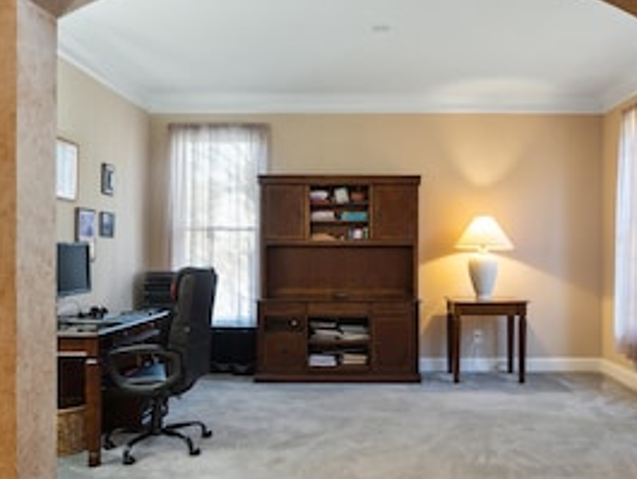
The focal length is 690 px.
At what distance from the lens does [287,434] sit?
14.7ft

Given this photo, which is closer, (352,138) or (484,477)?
(484,477)

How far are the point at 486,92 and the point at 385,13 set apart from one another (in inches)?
88.7

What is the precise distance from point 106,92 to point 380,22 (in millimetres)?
2552

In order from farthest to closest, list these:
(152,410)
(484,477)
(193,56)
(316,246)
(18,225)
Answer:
(316,246) > (193,56) > (152,410) > (484,477) > (18,225)

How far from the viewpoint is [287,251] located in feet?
22.4

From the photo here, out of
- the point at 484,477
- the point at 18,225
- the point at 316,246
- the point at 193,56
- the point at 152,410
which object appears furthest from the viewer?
the point at 316,246

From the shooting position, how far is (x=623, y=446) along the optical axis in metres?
4.03

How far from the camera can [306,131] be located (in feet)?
22.8

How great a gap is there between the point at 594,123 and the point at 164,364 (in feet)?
15.9

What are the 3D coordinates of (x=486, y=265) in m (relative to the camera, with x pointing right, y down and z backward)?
(1.59, 0.25, -6.37)

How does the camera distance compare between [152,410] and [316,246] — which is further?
[316,246]

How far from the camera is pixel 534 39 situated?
497 cm

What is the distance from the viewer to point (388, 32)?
495 centimetres

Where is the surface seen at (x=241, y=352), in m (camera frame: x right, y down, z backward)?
(-0.72, 1.10, -6.73)

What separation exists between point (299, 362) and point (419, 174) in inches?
85.8

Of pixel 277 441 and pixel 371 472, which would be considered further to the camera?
pixel 277 441

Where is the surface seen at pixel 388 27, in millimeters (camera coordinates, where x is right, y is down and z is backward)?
(505, -1480, -4848)

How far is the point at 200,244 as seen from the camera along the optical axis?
22.8 feet

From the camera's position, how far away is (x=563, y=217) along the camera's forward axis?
680cm

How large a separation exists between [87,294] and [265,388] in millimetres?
1673

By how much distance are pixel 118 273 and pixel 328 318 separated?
1928 millimetres

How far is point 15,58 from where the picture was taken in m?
2.52
